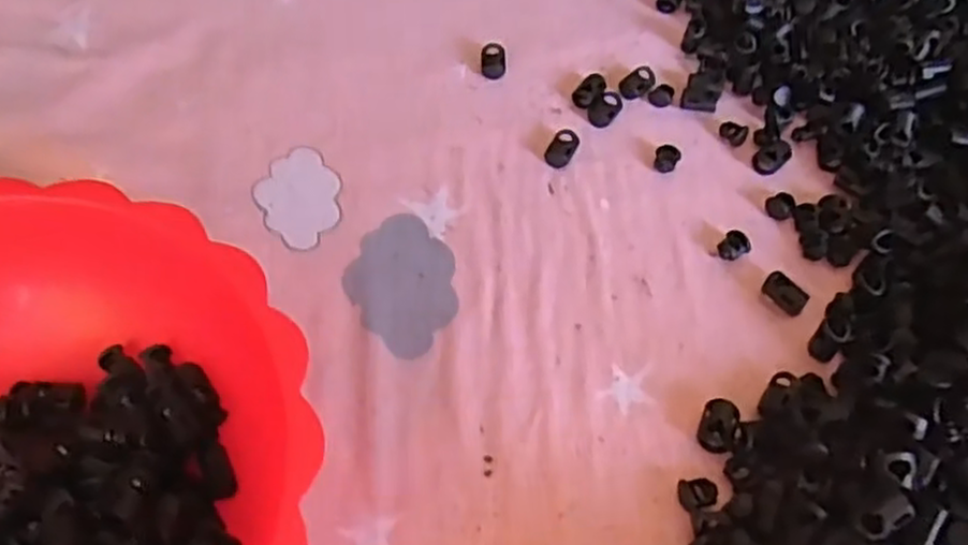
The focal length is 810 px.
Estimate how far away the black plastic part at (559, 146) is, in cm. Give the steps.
Edges: (573, 130), (550, 166)
Real size: about 2.2 cm
Apparent size = sqrt((573 - 550)^2 + (166 - 130)^2) = 43 px
Depth = focal length * real size / apparent size = 810 * 2.2 / 43 = 41.4 cm
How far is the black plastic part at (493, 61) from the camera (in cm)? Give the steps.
Edges: (493, 42), (493, 80)
Real size: about 2.2 cm
Apparent size = 80 - 42 = 38 px
Depth = focal length * real size / apparent size = 810 * 2.2 / 38 = 46.9 cm
